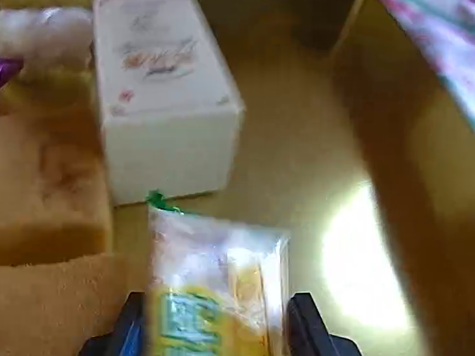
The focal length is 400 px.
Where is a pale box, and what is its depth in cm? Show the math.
Pixel: (168, 96)
Endpoints: (98, 101), (235, 87)
Size in pixels = sqrt((235 - 98)^2 + (101 - 87)^2) = 138 px
Real size ≈ 5.2 cm
Distance from the camera = focal length * real size / size in pixels = 400 * 5.2 / 138 = 15.1 cm
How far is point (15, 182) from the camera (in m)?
0.132
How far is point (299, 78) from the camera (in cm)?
24.1
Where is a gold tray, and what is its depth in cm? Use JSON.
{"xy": [359, 155], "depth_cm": 21.5}
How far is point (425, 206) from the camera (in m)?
0.204
